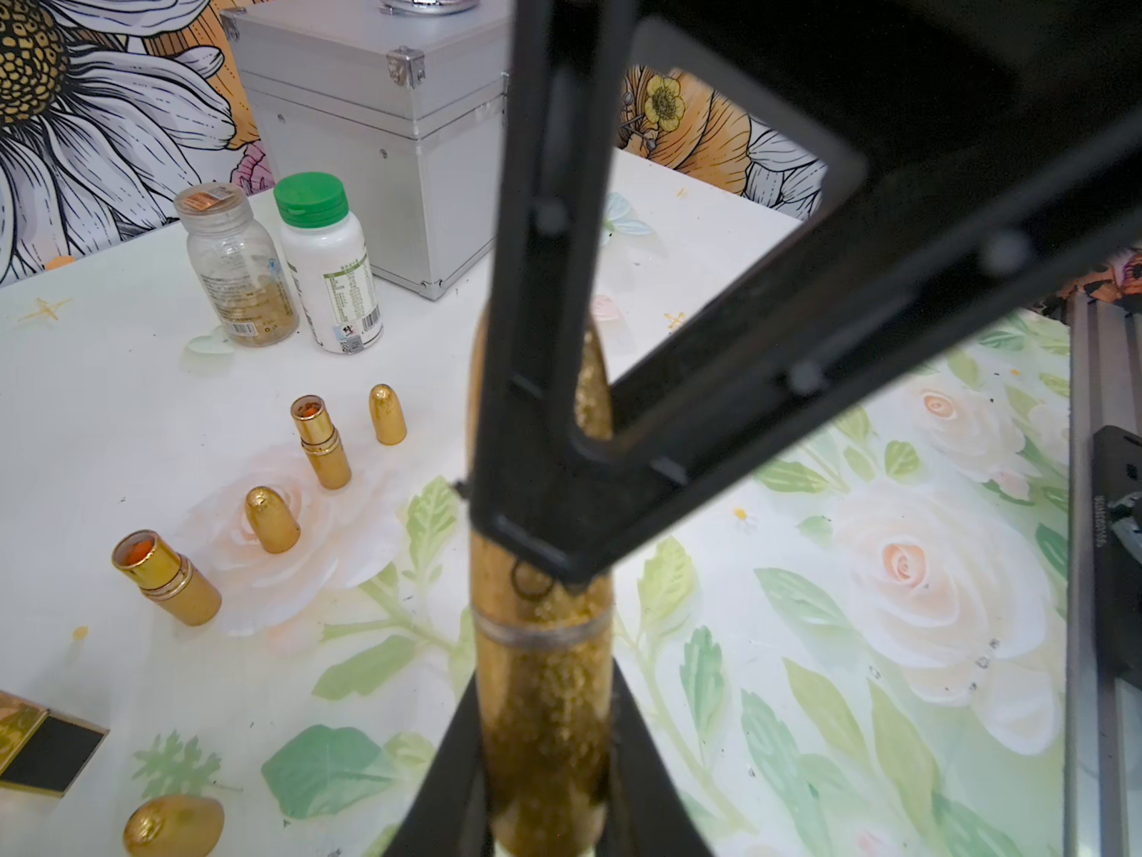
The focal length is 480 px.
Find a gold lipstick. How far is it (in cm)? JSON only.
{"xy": [319, 435], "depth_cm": 25.9}
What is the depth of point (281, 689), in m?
0.223
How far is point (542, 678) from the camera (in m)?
0.064
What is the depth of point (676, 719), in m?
0.226
